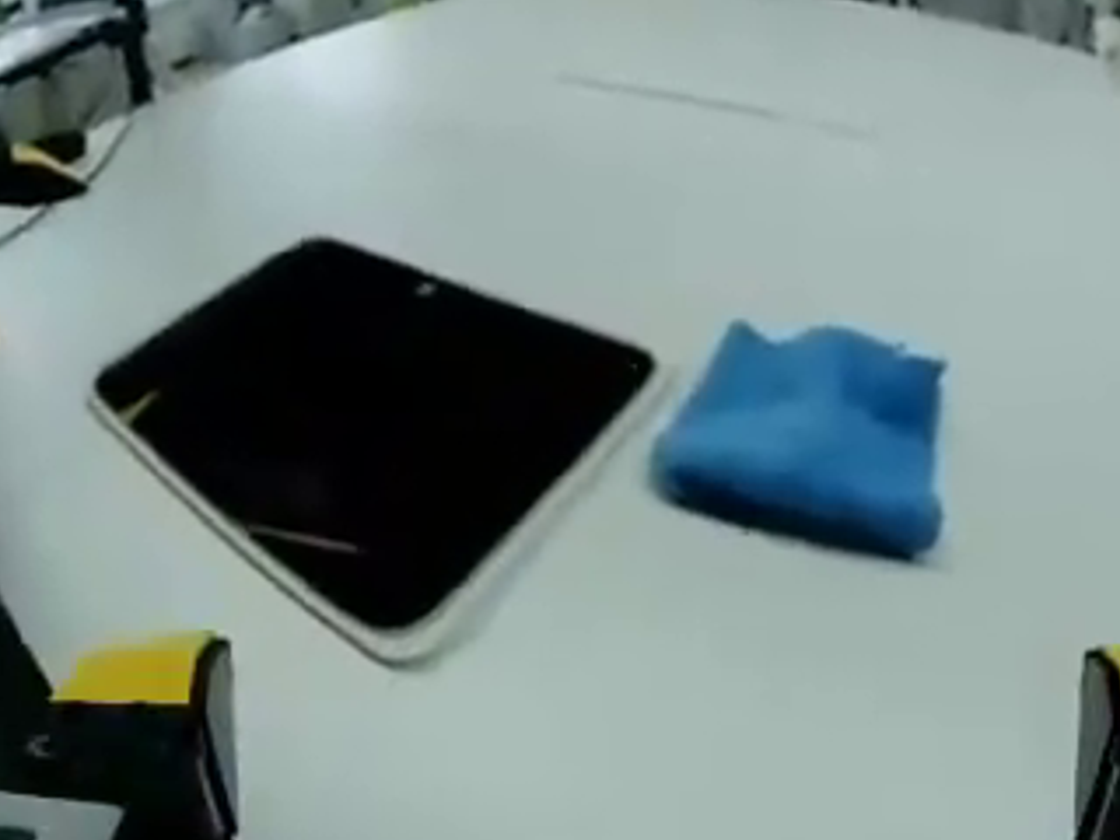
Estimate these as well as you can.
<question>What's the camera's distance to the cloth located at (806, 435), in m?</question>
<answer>Looks like 0.237 meters.</answer>
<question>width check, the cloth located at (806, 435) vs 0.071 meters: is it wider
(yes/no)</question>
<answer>yes</answer>
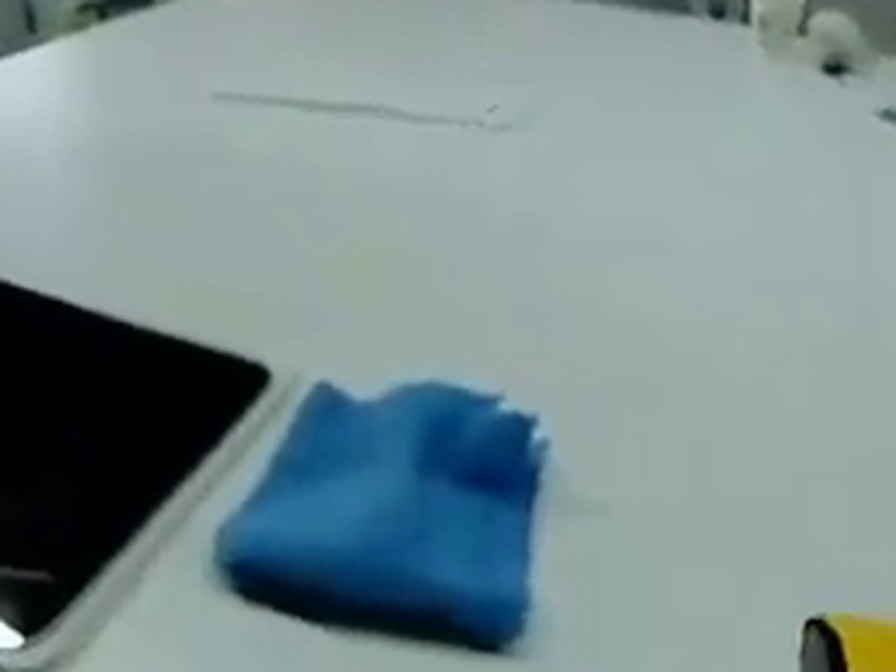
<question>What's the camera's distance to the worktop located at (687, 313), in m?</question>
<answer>Looks like 0.327 meters.</answer>
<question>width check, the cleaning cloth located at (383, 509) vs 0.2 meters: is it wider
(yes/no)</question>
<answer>no</answer>
